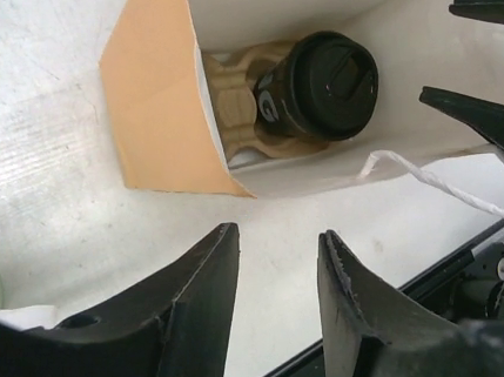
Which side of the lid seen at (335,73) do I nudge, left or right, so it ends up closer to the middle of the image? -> Right
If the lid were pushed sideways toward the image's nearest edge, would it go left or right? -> Right
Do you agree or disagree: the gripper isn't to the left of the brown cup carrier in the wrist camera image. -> Agree
